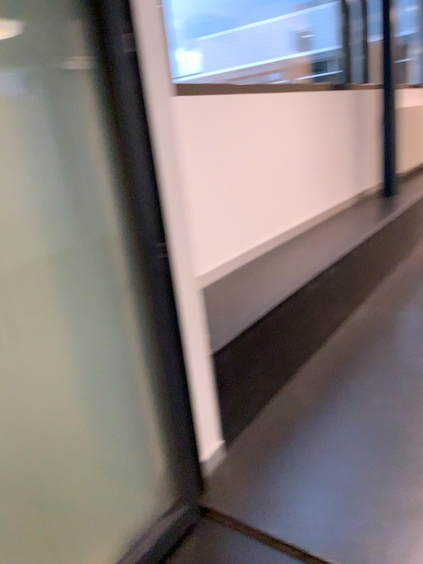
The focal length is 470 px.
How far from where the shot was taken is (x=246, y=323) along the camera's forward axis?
2.31 m

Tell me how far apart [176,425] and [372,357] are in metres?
1.42

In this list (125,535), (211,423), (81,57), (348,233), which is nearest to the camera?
(81,57)

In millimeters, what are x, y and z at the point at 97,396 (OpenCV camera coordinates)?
(-367, 390, 1513)

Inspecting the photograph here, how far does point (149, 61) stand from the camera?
1.76 m

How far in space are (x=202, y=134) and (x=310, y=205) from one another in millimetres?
1699

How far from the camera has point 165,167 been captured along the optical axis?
2465 mm

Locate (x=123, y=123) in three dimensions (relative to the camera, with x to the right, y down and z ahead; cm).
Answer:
(-26, -46, 142)

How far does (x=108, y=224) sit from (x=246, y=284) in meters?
1.38

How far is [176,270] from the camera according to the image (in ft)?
8.71

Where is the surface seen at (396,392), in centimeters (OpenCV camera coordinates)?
(93, 58, 235)

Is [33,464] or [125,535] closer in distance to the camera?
[33,464]

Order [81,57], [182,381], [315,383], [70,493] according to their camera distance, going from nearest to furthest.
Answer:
[81,57]
[70,493]
[182,381]
[315,383]

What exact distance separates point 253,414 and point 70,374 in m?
1.16

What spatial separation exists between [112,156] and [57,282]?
15.6 inches

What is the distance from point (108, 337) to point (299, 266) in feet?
5.74

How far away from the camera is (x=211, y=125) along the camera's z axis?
2887 mm

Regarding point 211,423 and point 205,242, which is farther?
point 205,242

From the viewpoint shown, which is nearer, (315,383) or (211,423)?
(211,423)

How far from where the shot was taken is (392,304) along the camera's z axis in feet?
11.0

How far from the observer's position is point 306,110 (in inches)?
156

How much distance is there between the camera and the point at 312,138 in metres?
4.11

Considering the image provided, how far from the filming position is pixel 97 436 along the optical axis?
5.00ft
